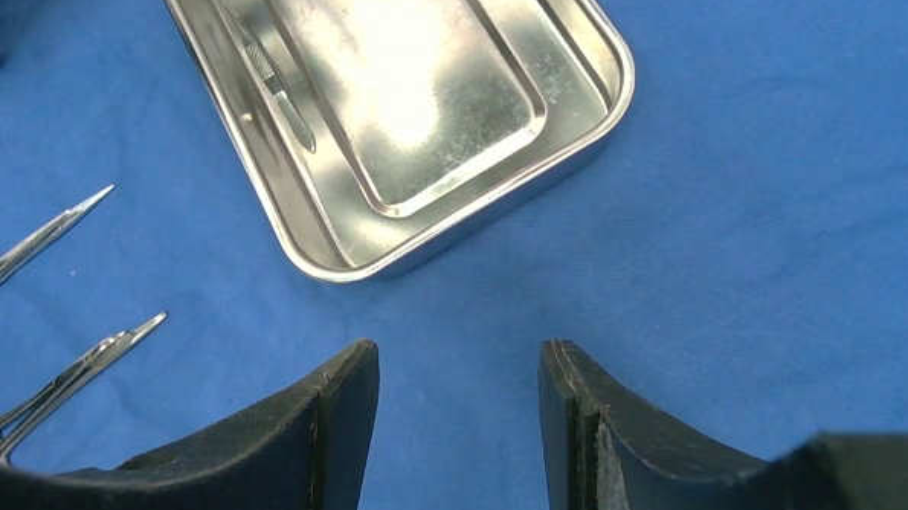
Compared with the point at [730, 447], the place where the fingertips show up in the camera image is higher.
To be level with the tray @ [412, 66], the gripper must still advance 19 centimetres.
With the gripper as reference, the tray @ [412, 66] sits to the left.
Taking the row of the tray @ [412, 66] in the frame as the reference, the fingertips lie below it.
